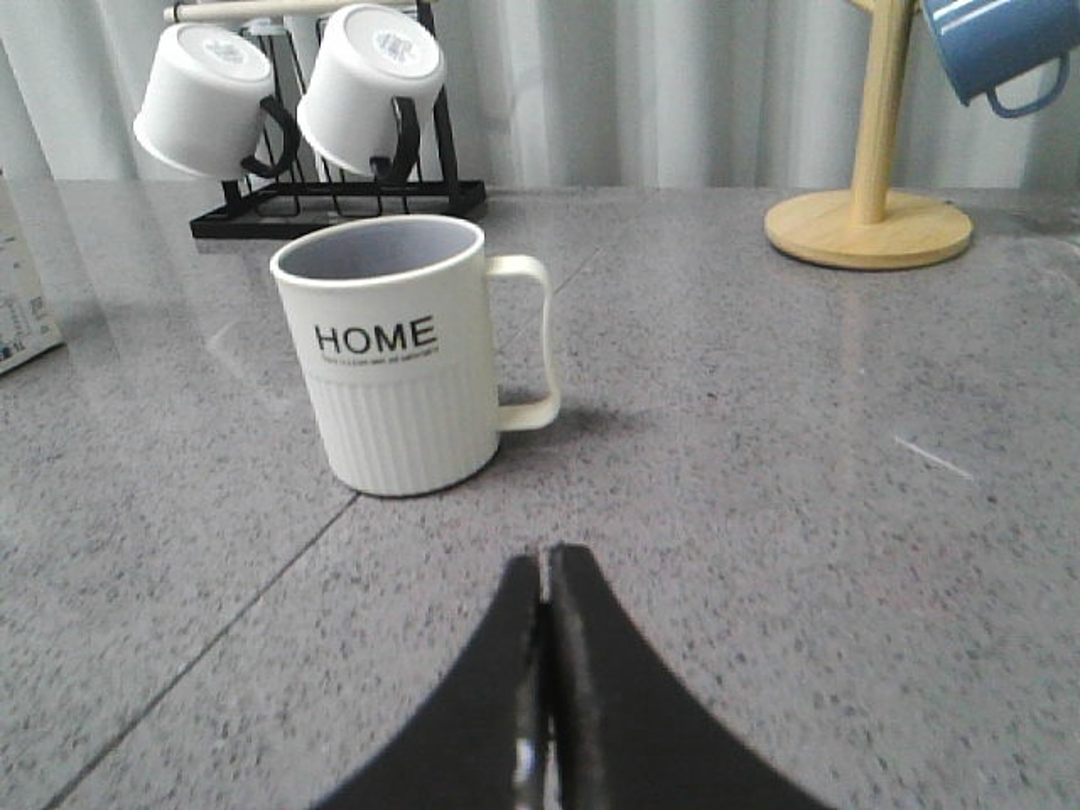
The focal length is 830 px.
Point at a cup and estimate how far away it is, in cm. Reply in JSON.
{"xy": [383, 296], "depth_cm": 29.0}
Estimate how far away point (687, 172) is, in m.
0.722
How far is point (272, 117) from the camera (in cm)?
63.5
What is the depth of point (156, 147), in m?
0.638
